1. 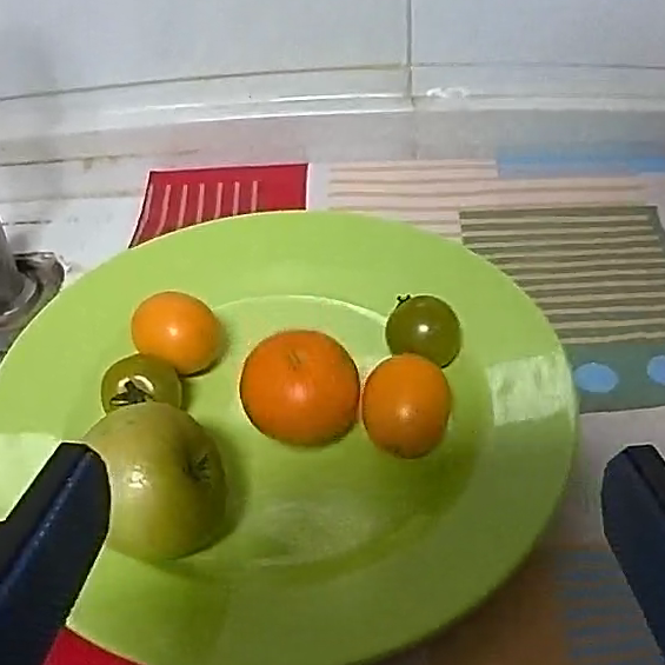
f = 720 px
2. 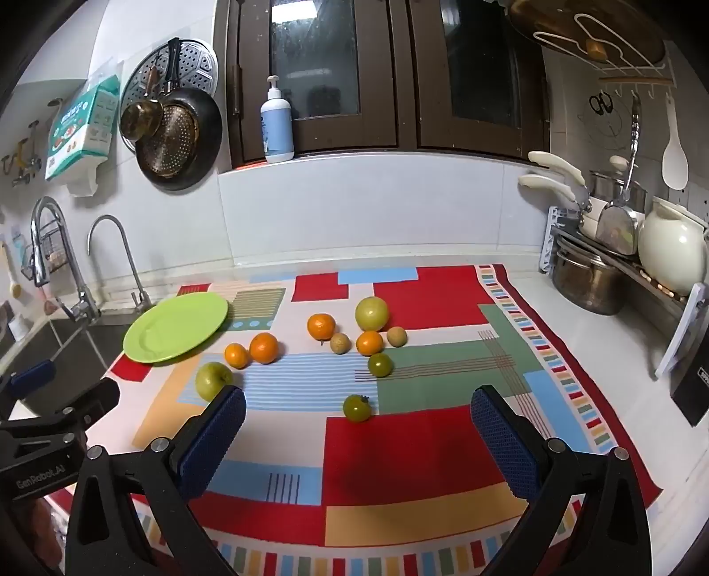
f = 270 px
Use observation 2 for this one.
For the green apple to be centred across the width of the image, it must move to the right.
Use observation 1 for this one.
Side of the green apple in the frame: left.
